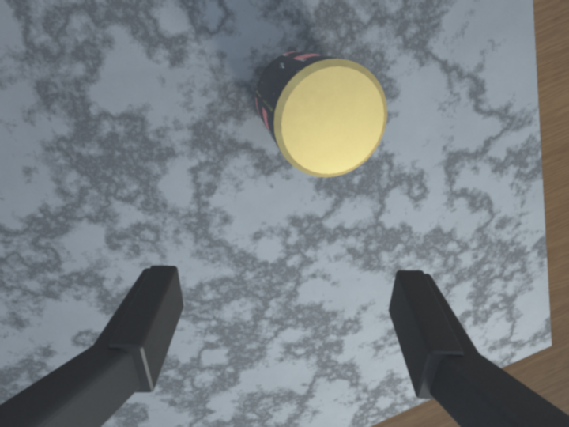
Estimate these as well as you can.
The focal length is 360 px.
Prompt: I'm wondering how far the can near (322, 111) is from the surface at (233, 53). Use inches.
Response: Roughly 4.8 inches.

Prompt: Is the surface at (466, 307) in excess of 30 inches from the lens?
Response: No.

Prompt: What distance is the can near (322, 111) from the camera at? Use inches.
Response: Close to 8.7 inches.

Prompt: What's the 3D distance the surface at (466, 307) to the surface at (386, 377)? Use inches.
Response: About 5.8 inches, straight-line.

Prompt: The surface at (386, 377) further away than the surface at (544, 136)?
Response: No.

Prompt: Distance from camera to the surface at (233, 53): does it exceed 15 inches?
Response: No.

